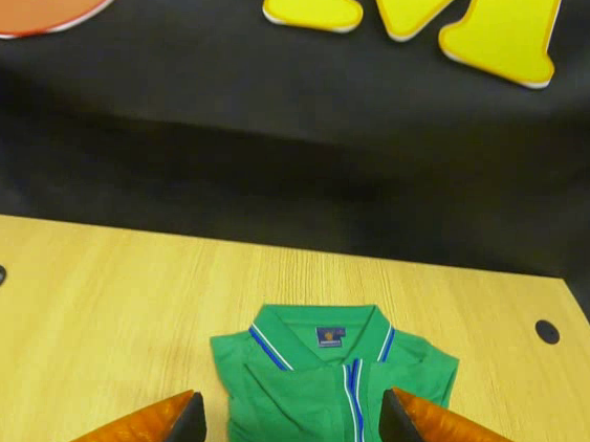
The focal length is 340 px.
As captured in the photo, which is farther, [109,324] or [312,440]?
[109,324]

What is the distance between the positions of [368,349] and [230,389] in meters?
0.167

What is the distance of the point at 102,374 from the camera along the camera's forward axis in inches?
10.96

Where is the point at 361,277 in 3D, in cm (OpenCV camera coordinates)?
(9.6, 9.0, 47.0)

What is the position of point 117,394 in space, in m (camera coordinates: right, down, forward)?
(-0.183, 0.191, 0.262)

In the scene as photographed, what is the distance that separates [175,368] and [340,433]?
7.38 inches

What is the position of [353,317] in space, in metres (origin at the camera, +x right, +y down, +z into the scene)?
(0.073, 0.135, 0.394)

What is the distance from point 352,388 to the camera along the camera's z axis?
30.1 centimetres

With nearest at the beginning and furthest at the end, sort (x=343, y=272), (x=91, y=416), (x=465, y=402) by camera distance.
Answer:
(x=91, y=416) → (x=465, y=402) → (x=343, y=272)

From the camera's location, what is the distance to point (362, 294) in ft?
1.448

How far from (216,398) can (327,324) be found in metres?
0.163

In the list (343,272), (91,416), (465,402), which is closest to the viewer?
(91,416)

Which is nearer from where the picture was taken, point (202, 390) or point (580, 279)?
point (202, 390)

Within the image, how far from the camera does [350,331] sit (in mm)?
376

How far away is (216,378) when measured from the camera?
30.5 centimetres

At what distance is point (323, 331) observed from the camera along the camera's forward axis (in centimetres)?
36.8

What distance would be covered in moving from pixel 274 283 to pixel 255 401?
7.32 inches

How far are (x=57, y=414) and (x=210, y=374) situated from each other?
179 mm

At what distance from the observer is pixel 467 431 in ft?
0.285

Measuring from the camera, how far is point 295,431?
0.826 ft

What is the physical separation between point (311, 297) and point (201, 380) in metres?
0.185

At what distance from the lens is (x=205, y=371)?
1.020 ft

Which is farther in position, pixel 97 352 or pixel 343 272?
pixel 343 272
